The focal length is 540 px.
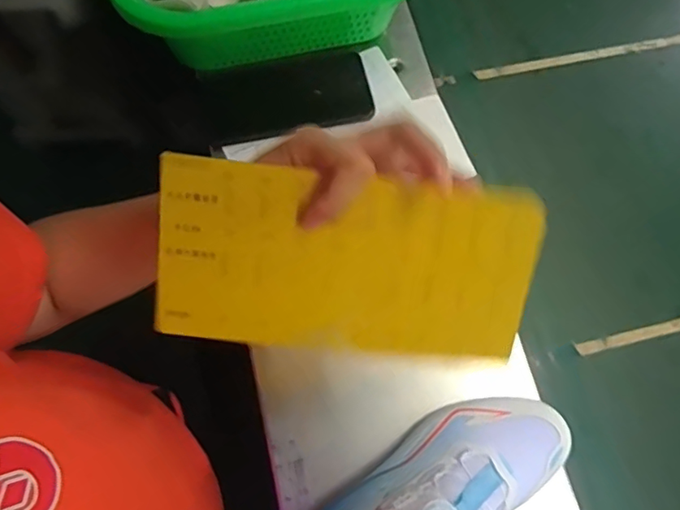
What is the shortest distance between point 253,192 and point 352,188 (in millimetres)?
50

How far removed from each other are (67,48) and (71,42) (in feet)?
0.058

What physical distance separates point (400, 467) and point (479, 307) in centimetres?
18.0

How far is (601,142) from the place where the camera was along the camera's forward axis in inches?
23.18

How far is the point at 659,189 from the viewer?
0.574m

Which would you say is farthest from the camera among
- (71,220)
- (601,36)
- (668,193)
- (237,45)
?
(601,36)

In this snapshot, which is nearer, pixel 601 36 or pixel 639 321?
pixel 639 321

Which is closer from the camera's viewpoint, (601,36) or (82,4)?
(601,36)

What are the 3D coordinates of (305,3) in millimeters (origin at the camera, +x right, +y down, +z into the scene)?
(-29, -208, 445)

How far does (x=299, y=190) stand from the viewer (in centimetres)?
27.0

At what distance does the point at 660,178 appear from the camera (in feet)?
1.898

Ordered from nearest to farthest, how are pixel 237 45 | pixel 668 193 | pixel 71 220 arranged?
pixel 71 220
pixel 237 45
pixel 668 193

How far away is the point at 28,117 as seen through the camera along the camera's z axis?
1.360 m

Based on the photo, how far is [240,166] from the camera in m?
0.266

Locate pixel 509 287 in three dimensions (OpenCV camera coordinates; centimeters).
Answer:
(8.9, 1.7, 28.1)

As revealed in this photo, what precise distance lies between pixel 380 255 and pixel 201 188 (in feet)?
0.317

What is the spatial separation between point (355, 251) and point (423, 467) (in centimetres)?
20.0

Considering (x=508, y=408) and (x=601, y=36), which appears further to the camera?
(x=601, y=36)

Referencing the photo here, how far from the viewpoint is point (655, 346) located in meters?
0.519

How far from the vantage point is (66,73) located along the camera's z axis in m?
1.282

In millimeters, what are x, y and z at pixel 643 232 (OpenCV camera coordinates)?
(316, -23, 561)

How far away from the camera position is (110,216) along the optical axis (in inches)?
15.16

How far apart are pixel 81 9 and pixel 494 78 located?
1.053m
